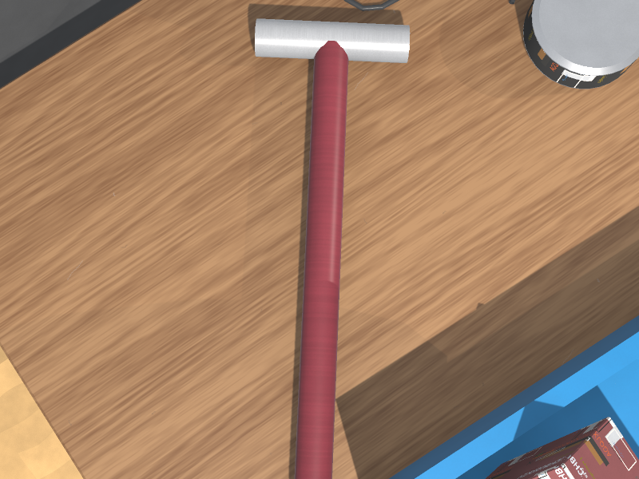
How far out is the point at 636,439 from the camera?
0.600 metres

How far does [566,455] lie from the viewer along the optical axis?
501mm

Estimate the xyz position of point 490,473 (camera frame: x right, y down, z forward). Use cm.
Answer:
(11.5, 15.7, 59.6)

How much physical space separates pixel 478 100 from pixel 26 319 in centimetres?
35.9

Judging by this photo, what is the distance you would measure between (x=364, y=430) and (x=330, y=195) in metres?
0.163

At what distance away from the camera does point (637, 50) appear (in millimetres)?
619

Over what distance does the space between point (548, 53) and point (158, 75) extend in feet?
0.920

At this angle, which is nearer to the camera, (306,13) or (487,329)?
(487,329)

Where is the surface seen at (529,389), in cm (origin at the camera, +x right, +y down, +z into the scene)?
(14.1, 10.1, 59.1)

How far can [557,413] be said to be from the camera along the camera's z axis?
1.979ft

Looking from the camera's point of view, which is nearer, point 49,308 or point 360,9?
point 49,308

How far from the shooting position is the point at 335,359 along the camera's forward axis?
1.953 feet

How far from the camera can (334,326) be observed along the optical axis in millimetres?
595

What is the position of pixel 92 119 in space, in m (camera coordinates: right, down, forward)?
(-0.165, -0.087, 0.643)

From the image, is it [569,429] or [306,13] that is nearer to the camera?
[569,429]

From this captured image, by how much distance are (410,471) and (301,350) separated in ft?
0.347

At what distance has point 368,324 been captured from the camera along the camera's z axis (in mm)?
617

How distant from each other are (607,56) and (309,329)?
281mm

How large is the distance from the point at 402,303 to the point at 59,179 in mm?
260

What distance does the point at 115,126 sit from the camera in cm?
64.2

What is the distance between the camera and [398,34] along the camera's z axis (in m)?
0.629
